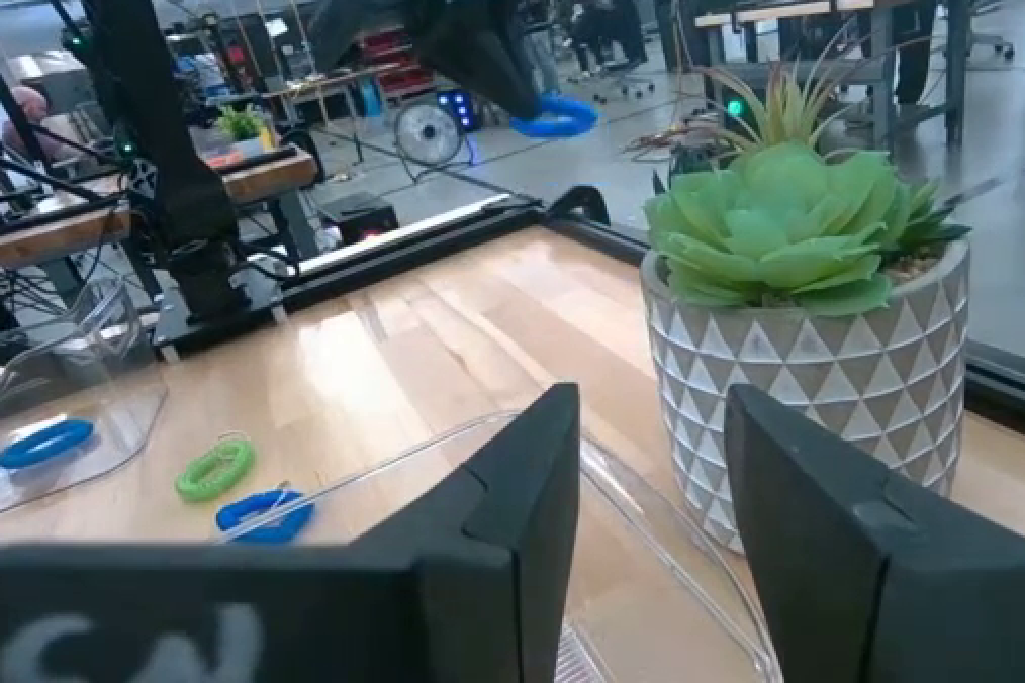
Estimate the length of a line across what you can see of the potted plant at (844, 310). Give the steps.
Physical size: about 11.5 cm
Opposite edges: (647, 310), (967, 310)
Apparent size = 967 - 647 = 320 px
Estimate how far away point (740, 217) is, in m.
0.232
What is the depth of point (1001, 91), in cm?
413.6
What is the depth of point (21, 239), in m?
1.211
